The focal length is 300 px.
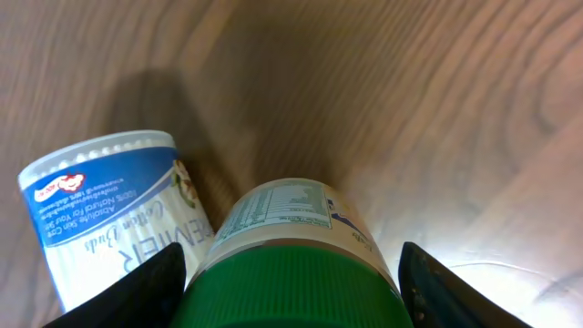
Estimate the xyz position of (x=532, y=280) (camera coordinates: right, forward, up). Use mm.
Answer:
(123, 148, -60)

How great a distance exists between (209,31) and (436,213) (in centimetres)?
17.1

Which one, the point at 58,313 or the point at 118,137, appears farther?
the point at 58,313

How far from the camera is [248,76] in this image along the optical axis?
7.06 inches

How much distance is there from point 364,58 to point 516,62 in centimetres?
7.3

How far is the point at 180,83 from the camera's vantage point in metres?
0.19

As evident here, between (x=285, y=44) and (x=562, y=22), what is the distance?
0.14 meters

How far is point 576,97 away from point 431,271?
5.31 inches

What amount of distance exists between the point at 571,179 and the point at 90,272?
22.8cm

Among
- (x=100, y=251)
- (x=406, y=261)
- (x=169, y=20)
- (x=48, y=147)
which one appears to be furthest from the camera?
(x=48, y=147)

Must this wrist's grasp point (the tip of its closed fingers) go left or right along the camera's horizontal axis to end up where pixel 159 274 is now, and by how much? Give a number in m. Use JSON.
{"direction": "left", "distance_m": 0.033}

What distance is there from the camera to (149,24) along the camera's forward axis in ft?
0.64

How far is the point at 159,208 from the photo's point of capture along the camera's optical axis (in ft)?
0.45

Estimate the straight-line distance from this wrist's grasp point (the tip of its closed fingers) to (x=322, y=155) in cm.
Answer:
8.8

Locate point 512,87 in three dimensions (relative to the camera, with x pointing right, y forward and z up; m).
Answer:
(0.111, 0.145, 0.037)

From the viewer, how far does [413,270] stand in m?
0.08

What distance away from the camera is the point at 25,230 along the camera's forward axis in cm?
23.5

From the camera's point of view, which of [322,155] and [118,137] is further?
[322,155]

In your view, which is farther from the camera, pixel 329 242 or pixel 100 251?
pixel 100 251

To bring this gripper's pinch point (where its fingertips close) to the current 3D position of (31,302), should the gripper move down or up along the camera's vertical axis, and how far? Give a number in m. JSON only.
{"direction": "down", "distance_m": 0.079}

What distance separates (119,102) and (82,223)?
0.11m

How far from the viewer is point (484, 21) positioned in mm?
146

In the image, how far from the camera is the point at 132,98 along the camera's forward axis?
20.1 centimetres

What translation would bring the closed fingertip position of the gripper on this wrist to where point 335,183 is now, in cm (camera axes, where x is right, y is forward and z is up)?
(2.7, 7.5, 2.3)

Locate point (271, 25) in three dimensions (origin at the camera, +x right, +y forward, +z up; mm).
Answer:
(-10, 174, 81)

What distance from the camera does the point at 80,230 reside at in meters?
0.13

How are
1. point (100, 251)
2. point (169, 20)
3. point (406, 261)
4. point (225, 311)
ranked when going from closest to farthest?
point (225, 311)
point (406, 261)
point (100, 251)
point (169, 20)
